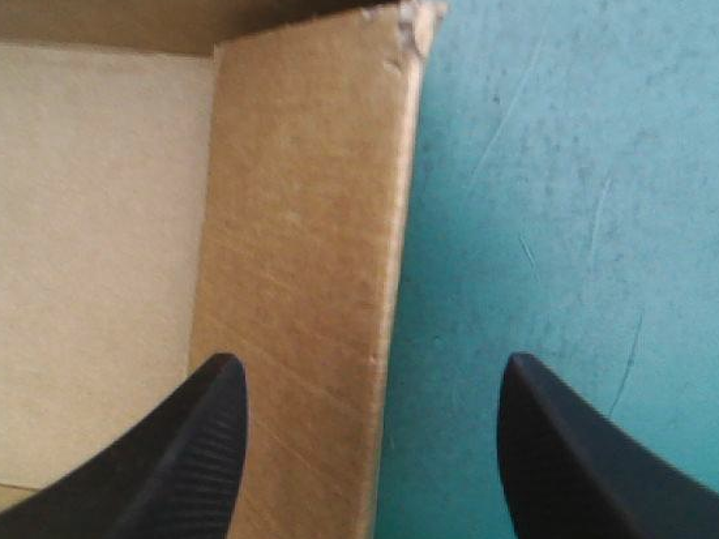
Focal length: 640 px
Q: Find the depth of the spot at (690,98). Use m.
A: approx. 0.218 m
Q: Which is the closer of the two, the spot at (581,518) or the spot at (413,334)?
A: the spot at (581,518)
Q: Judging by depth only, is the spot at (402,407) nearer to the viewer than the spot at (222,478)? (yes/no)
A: no
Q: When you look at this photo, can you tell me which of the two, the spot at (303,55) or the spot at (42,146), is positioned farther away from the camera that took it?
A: the spot at (42,146)
